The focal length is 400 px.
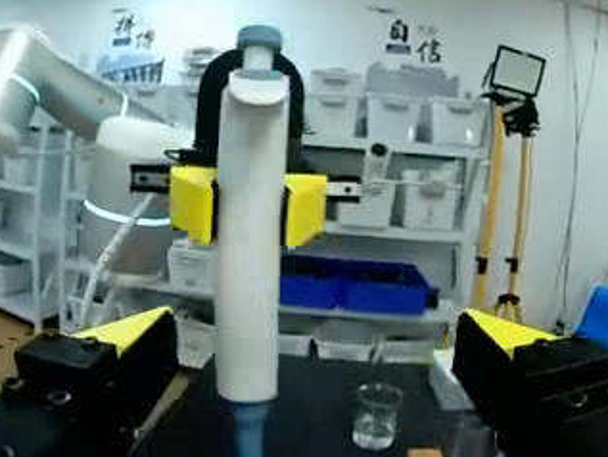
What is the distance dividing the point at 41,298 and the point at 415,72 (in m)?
2.85

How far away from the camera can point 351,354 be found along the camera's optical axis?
1.99 meters

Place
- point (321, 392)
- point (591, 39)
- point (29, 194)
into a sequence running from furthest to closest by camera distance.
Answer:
point (29, 194) > point (591, 39) > point (321, 392)

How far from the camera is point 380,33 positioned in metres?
2.35

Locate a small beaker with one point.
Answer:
(376, 413)

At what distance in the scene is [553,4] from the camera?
2.18 meters

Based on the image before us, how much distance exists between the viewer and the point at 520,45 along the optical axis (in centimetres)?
224.7

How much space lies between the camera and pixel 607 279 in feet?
7.56

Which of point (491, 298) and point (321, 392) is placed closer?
point (321, 392)

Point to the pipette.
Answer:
[248, 242]

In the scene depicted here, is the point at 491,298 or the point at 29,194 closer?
the point at 491,298

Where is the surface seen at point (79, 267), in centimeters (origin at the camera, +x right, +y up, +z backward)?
(-133.9, -27.4, -216.1)

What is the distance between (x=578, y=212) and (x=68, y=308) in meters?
3.39

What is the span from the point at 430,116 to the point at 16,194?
3127mm

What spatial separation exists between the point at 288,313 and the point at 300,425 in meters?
1.74

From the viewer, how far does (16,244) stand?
2.30m

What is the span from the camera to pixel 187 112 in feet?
6.64

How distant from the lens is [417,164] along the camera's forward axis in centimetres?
221.4

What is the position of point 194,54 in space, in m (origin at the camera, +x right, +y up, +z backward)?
(-0.597, 0.913, -1.970)
